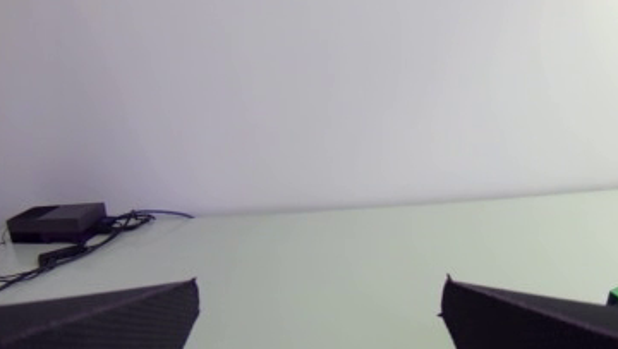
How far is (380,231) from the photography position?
66.4 centimetres

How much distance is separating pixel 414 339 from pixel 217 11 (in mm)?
685

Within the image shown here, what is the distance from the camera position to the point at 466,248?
0.554m

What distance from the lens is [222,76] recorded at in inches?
29.92

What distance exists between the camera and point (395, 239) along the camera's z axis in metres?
0.617

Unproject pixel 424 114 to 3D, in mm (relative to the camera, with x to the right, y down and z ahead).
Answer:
(232, -122, 755)

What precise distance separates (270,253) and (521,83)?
2.013ft

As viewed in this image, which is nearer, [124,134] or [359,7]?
[359,7]

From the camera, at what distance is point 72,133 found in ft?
2.639

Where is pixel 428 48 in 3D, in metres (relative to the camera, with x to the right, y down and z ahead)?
(0.236, -0.251, 0.725)

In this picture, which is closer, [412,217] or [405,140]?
[412,217]

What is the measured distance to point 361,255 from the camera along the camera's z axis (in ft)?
1.884

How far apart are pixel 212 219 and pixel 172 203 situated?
0.349ft

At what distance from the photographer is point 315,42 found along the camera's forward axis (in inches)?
28.93

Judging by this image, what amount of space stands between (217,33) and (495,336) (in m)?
0.770

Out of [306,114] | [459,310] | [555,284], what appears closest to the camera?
[459,310]

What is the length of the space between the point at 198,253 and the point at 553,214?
26.00 inches

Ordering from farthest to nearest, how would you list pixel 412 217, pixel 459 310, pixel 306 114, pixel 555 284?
1. pixel 306 114
2. pixel 412 217
3. pixel 555 284
4. pixel 459 310

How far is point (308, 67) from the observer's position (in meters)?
0.748

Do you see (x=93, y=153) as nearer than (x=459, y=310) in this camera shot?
No

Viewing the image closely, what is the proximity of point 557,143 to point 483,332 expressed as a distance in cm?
84.5

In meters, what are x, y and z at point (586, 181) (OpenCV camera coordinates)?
(0.661, 0.010, 0.762)

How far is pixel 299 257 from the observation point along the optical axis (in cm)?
58.7
